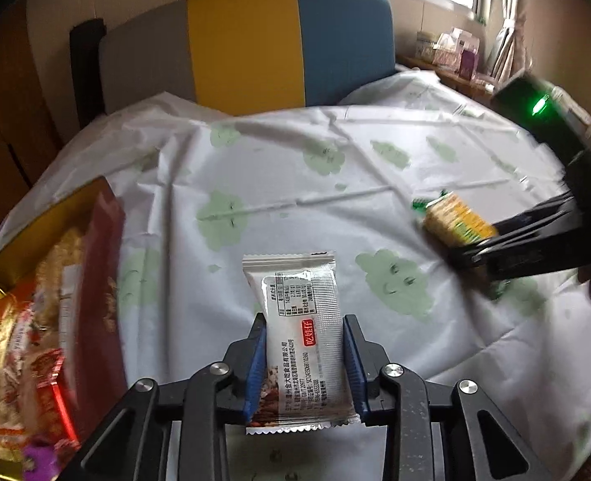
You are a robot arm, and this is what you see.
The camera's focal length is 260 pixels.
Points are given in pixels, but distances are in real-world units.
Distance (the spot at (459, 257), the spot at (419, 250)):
34 millimetres
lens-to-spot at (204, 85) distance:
709 millimetres
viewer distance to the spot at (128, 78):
618 millimetres
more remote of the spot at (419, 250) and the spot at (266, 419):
the spot at (419, 250)
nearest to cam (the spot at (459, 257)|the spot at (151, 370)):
the spot at (151, 370)
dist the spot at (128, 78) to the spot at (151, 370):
962 millimetres
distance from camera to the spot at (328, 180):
244 millimetres
